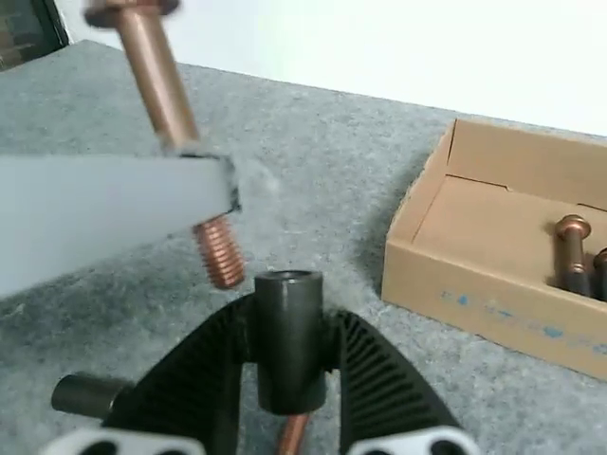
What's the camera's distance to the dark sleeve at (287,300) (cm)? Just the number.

10.7

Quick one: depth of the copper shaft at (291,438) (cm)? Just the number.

20.2

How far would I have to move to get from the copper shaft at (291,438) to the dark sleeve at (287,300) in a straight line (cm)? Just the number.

12.5

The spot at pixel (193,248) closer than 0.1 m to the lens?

no

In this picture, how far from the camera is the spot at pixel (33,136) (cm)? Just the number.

44.7

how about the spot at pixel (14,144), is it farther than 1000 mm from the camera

no

